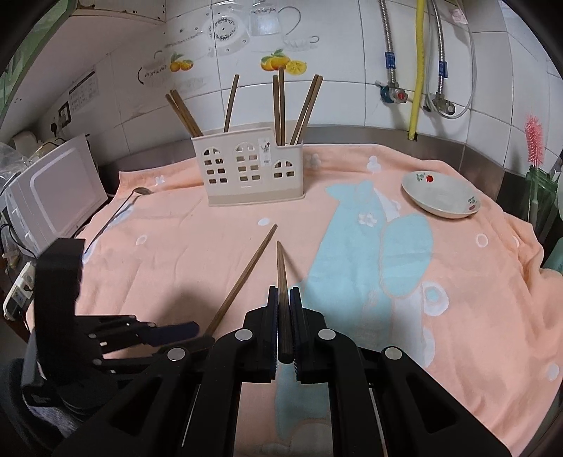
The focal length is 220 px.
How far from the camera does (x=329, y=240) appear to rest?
30.8cm

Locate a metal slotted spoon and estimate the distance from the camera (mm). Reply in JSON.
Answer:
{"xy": [142, 191], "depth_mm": 466}

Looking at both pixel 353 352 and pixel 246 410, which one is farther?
pixel 246 410

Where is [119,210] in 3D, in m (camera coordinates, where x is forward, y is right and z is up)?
(0.427, -0.401, 0.073)

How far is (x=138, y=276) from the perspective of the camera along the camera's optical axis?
0.903 ft

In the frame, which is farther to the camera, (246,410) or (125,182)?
(125,182)

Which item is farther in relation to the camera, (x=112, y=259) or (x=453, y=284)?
(x=112, y=259)

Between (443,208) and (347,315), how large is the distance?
0.31 meters

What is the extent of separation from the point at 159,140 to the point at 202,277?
44.8cm

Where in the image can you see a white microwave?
[52,196]

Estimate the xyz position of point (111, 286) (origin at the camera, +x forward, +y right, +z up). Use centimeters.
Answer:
(25.8, -26.8, -7.4)

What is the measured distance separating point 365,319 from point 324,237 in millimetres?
140

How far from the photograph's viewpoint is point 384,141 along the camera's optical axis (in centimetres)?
42.7

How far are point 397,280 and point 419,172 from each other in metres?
0.32

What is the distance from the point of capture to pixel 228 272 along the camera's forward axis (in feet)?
0.90

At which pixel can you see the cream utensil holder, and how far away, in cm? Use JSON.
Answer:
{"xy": [246, 175], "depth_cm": 37.0}

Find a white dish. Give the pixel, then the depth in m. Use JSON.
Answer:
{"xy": [439, 196], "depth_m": 0.368}

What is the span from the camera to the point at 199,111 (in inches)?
17.12

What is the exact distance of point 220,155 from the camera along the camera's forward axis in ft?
1.13

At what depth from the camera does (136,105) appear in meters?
0.41

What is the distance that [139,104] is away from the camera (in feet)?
1.34
